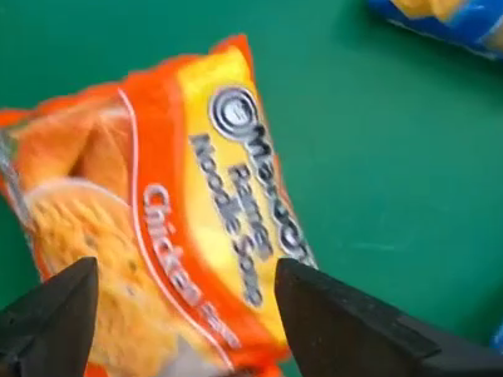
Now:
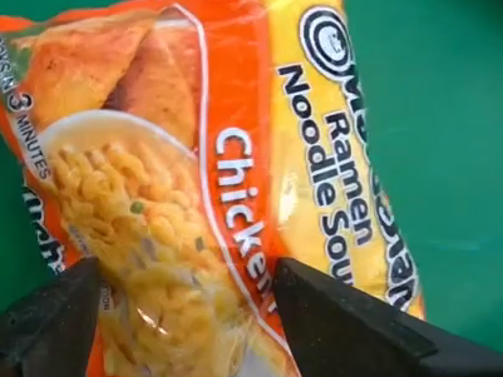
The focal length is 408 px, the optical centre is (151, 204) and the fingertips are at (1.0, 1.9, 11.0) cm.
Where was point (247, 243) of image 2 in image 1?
[169, 265]
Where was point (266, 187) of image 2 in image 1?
[182, 224]
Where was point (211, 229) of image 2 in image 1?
[142, 256]
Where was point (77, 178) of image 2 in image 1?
[49, 224]
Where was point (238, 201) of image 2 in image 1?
[161, 235]
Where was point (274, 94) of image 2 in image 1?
[186, 158]
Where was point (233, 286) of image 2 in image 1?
[161, 294]
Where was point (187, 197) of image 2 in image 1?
[125, 234]
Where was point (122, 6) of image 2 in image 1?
[85, 95]
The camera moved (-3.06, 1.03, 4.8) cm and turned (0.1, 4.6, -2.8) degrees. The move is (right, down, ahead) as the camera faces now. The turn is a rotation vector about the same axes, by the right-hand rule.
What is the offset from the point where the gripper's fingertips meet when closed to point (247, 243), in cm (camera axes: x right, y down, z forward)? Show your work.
Match in image 1: (169, 265)
Lens distortion: small
With the camera's turn undone = (169, 265) rotated by (-0.1, -4.6, 2.8) degrees = (133, 266)
Parallax in x = 133 − 247 = -114 px
Pixels from centre = 133 − 151 = -18 px
Depth = (focal length × move right − pixels from centre × move ahead) / parallax = (408 × (-3.06) − (-18) × 4.8) / (-114) = (-1248.48 − (-86.4)) / (-114) = -1162.08 / (-114) = 10.2 cm
Right of the camera = (x − centre x) × depth / focal length = (247 − 151) × 10.2 / 408 = 2.4 cm
Down from the camera = (y − centre y) × depth / focal length = (243 − 204) × 10.2 / 408 = 1.0 cm
Offset = (right, down, depth) − fingertips = (2.4, 1.0, 10.2) − (1.0, 1.9, 11.0) = (1.4, -0.9, -0.8) cm
Between the fingers? maybe
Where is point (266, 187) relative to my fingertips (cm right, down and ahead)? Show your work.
Match in image 1: (182, 224)
Lens distortion: small
With the camera's turn undone = (182, 224) rotated by (-0.1, -4.6, 2.8) degrees = (148, 225)
Parallax in x = 148 − 266 = -118 px
Pixels from centre = 148 − 151 = -3 px
Depth = (focal length × move right − pixels from centre × move ahead) / parallax = (408 × (-3.06) − (-3) × 4.8) / (-118) = (-1248.48 − (-14.4)) / (-118) = -1234.08 / (-118) = 10.5 cm
Right of the camera = (x − centre x) × depth / focal length = (266 − 151) × 10.5 / 408 = 3.0 cm
Down from the camera = (y − centre y) × depth / focal length = (187 − 204) × 10.5 / 408 = -0.4 cm
Offset = (right, down, depth) − fingertips = (3.0, -0.4, 10.5) − (1.0, 1.9, 11.0) = (2.0, -2.3, -0.5) cm
Between the fingers? no
